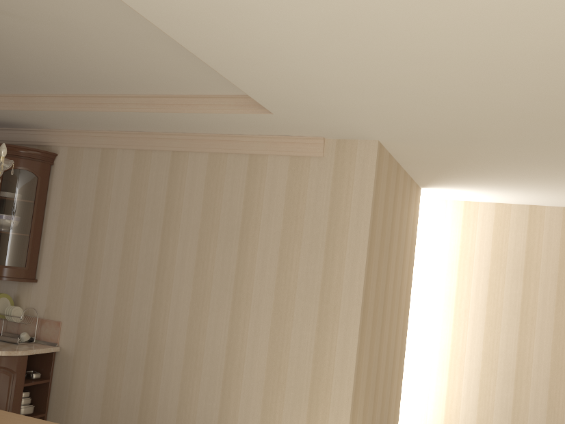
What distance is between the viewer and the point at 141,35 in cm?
286

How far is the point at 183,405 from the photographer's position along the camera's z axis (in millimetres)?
4189

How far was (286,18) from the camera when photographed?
222 cm

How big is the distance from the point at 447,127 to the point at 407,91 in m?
0.65

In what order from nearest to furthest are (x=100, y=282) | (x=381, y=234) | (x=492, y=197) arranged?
(x=381, y=234) → (x=100, y=282) → (x=492, y=197)

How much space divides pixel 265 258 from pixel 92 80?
1.56m

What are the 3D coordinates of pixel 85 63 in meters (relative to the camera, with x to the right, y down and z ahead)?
(-1.08, -0.81, 3.39)

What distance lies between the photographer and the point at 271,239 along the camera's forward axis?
4112 millimetres

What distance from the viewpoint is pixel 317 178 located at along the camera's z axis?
13.3 feet

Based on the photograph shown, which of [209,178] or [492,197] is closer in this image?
[209,178]

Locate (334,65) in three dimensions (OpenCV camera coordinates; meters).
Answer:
(0.22, -0.63, 2.65)

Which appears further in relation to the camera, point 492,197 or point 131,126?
point 492,197

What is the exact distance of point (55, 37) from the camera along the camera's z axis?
303 centimetres

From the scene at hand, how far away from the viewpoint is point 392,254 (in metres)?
4.65

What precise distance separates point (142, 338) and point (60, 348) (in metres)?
0.73

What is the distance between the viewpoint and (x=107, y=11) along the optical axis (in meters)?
2.62

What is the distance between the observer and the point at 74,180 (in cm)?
478

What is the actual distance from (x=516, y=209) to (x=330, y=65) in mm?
3958

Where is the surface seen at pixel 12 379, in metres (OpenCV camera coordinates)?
(-1.87, 1.17, 4.24)

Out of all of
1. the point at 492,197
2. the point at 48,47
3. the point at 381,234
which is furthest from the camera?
the point at 492,197

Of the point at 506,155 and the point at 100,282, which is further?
the point at 100,282

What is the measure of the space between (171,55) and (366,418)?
274 cm

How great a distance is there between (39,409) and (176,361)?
1.22 metres
